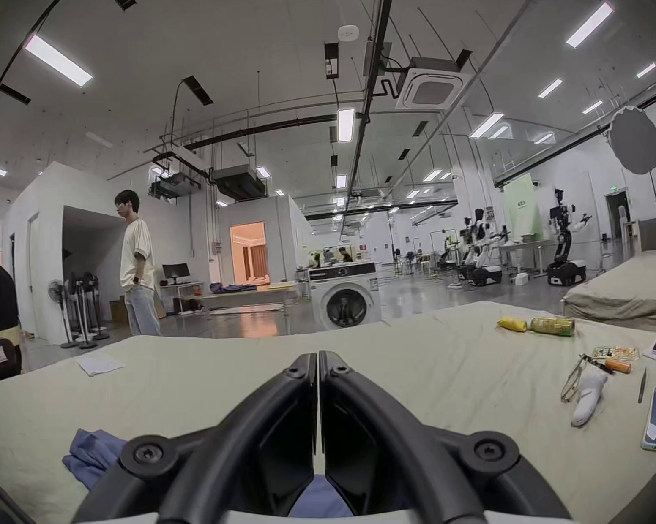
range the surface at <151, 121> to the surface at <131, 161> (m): 2.5
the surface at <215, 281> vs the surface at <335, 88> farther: surface at <215, 281>
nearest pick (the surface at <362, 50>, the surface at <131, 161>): surface at <362, 50>
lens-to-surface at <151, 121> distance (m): 4.7
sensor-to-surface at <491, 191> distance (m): 6.1
